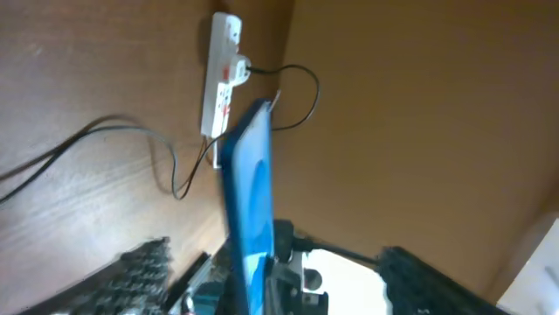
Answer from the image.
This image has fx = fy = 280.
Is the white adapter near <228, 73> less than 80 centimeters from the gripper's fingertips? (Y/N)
Y
